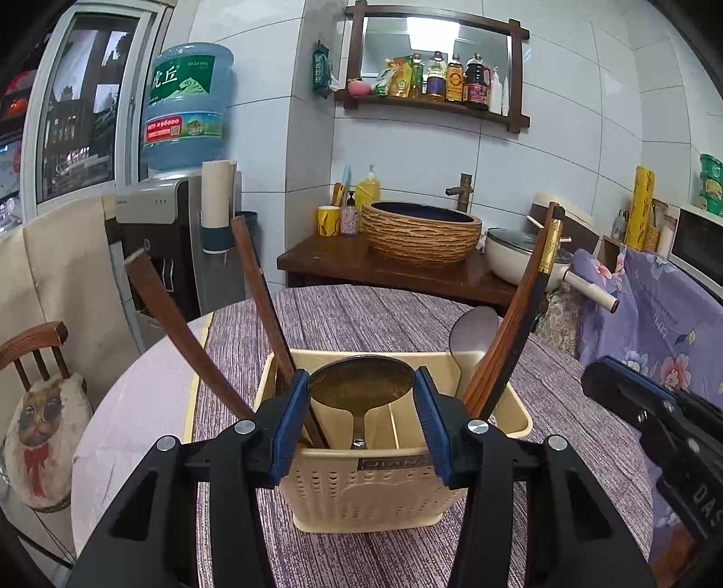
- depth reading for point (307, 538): 16.5 cm
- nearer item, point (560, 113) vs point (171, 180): Point (171, 180)
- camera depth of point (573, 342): 62.7 cm
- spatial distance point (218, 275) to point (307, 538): 72.8 cm
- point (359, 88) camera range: 79.4 cm
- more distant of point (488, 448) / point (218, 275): Point (218, 275)
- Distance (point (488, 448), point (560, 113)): 130.9 cm
